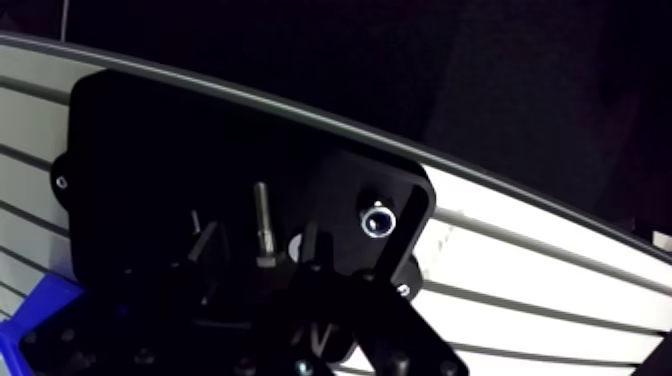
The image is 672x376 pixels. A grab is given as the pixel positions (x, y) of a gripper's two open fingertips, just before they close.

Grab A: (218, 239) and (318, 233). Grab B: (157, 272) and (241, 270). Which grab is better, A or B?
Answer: A

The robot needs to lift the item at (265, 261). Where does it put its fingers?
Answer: [[222, 231], [315, 234]]

